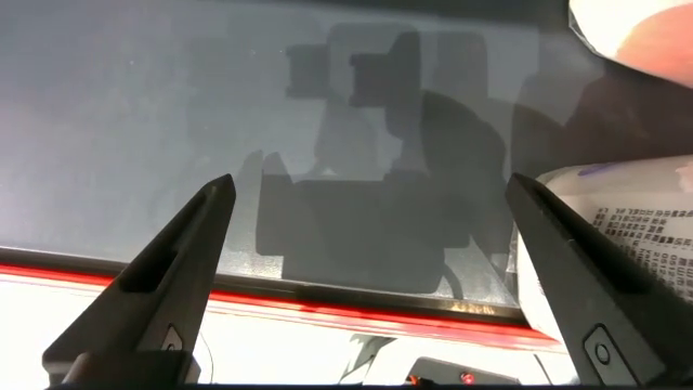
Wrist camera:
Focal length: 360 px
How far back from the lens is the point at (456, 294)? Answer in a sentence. The estimated depth of the point at (456, 294) from the camera is 16.4 centimetres.
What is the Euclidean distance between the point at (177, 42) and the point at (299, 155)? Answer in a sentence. The point at (299, 155) lies at a distance from the point at (177, 42) of about 8.2 centimetres.
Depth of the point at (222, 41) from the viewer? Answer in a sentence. The distance between the lens and the point at (222, 41) is 17.2 centimetres.
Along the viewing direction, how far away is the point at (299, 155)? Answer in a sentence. The point at (299, 155) lies at roughly 16.9 centimetres from the camera.
